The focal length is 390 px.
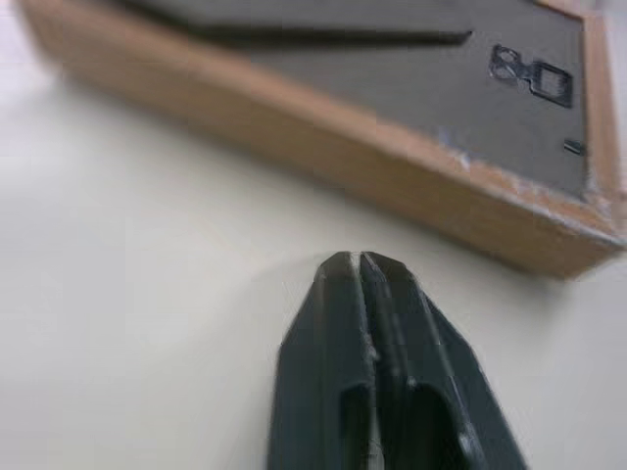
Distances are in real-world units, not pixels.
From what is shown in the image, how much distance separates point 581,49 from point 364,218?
0.138 meters

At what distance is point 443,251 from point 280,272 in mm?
49

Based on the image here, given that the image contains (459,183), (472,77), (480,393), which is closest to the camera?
(480,393)

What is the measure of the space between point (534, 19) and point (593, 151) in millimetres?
110

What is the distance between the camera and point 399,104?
0.376ft

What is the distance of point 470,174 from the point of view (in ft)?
0.308

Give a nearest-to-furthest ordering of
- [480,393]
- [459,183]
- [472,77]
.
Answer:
[480,393] → [459,183] → [472,77]

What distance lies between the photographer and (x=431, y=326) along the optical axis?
0.217 feet

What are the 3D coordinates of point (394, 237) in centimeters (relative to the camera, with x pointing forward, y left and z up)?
(11.3, -2.4, 0.0)

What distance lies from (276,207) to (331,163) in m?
0.022

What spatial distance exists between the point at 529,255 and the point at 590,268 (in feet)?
0.052

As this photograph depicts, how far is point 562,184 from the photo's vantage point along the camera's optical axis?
0.106 metres

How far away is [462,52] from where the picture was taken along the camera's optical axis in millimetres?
145

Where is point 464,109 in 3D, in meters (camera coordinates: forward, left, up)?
(0.120, -0.047, 0.040)

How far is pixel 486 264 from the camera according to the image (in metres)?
0.116

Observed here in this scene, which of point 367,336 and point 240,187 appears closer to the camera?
point 367,336

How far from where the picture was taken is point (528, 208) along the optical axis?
0.304 ft

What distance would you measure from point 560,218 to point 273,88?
0.078 metres

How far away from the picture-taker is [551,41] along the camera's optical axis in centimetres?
16.9

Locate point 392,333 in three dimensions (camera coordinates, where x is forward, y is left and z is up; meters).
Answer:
(0.064, -0.013, -0.016)

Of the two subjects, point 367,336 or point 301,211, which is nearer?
point 367,336

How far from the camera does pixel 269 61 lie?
11.4 centimetres

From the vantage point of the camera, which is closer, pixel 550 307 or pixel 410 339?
pixel 410 339
